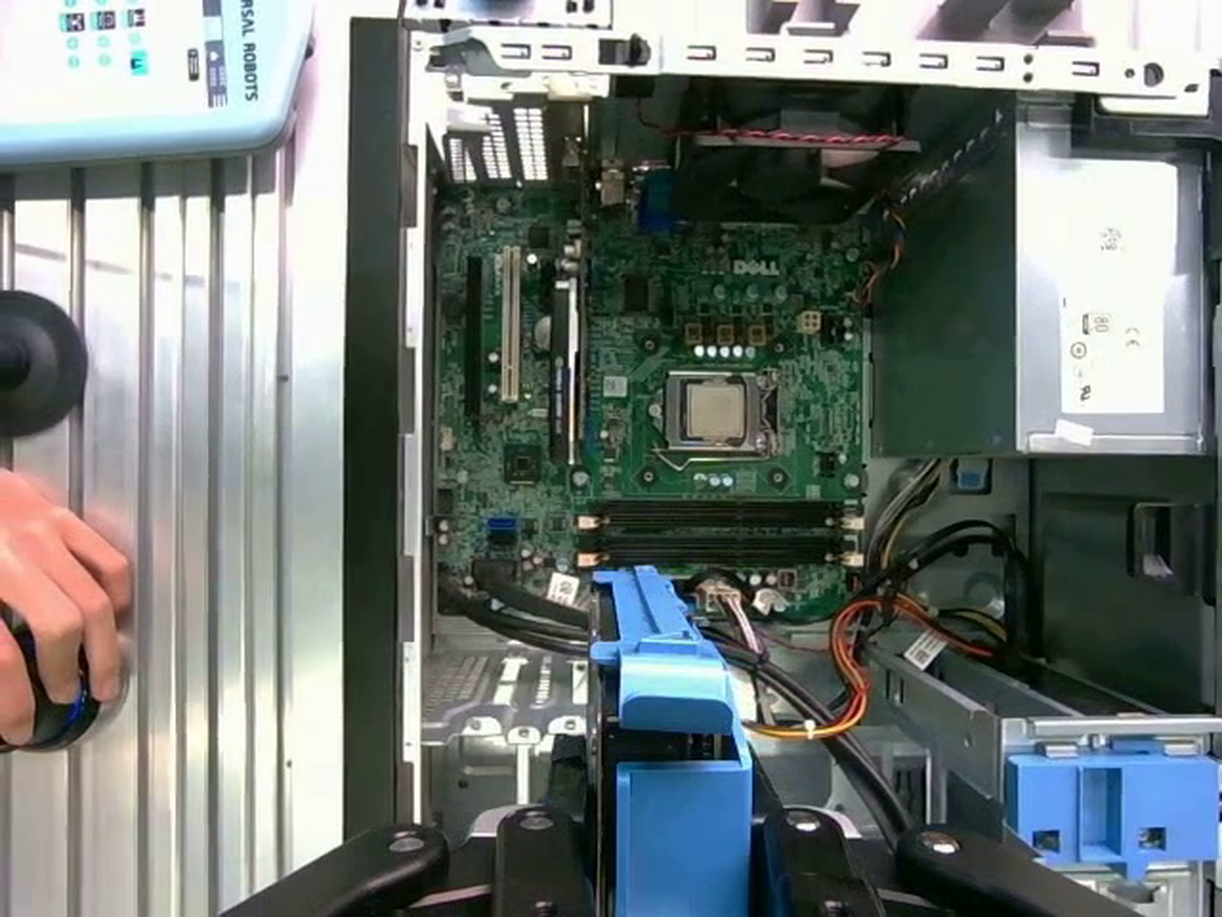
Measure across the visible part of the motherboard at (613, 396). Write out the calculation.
Actual span: about 24.2 cm
Endpoints: (440, 395), (862, 398)
Apparent span = sqrt((862 - 440)^2 + (398 - 395)^2) = 422 px
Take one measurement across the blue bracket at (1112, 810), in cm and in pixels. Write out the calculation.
Actual span: about 4.4 cm
Endpoints: (1112, 751), (1112, 868)
Apparent span = 868 - 751 = 117 px
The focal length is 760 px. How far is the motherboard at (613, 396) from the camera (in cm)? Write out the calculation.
Distance = focal length * actual span / apparent span = 760 * 24.2 / 422 = 43.6 cm
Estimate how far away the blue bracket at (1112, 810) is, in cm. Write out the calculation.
Distance = focal length * actual span / apparent span = 760 * 4.4 / 117 = 28.6 cm
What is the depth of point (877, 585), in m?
0.423
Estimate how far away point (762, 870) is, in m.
0.111
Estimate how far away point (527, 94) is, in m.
0.319
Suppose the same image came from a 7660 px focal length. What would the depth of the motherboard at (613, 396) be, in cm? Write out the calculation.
Distance = focal length * actual span / apparent span = 7660 * 24.2 / 422 = 439.3 cm
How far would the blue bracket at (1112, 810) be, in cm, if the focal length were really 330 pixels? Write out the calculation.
Distance = focal length * actual span / apparent span = 330 * 4.4 / 117 = 12.4 cm
